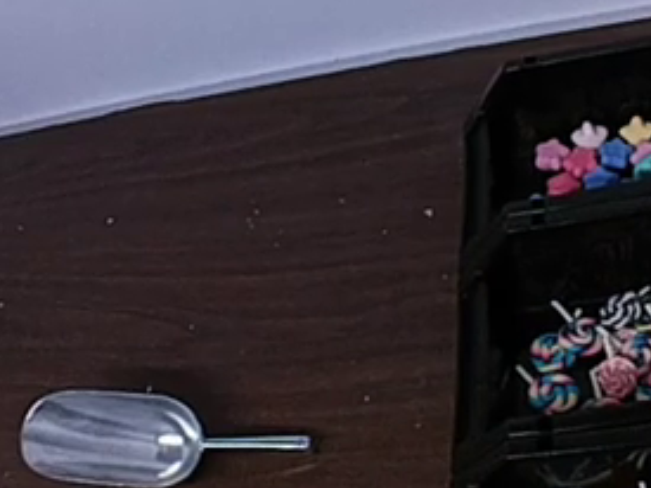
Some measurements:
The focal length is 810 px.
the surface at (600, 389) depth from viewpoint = 40.5 centimetres
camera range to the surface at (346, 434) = 46.2 centimetres
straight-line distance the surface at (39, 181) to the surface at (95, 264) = 15.6 centimetres
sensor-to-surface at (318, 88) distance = 65.7 centimetres
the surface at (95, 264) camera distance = 63.6 centimetres
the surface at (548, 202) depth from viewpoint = 39.9 centimetres
